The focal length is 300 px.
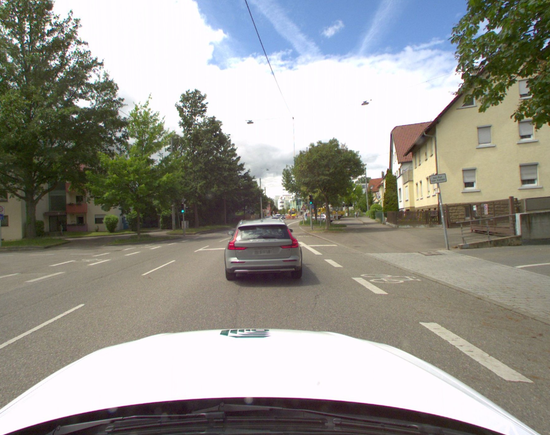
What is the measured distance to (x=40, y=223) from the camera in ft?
102

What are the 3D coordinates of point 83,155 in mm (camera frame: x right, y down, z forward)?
(-16127, -5173, 23387)

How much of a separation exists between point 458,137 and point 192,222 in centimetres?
3559

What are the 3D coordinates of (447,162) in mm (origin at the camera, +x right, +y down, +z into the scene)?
(12472, -3975, 23651)

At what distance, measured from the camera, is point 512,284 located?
7.03 meters

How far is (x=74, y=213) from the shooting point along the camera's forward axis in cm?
3743

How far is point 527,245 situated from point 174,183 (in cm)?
2207

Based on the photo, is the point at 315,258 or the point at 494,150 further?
the point at 494,150

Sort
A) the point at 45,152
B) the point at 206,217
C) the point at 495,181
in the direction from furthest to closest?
the point at 206,217 → the point at 495,181 → the point at 45,152

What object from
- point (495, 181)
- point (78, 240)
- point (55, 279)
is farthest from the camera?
point (78, 240)

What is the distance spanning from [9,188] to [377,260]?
101 feet

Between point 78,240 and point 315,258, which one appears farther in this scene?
point 78,240

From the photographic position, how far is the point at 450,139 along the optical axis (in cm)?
2362

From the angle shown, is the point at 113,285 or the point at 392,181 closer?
the point at 113,285

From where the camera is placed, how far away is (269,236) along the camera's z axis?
27.5 ft

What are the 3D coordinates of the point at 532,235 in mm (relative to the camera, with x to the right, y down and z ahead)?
(10270, 705, 13454)

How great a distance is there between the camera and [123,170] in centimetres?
2261

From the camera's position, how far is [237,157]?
49.7 m

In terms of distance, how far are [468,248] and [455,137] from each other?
14335 millimetres

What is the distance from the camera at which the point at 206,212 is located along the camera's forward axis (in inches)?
2081

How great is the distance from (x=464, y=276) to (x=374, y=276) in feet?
6.86

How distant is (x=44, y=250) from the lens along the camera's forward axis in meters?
18.8

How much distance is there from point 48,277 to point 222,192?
37.4m
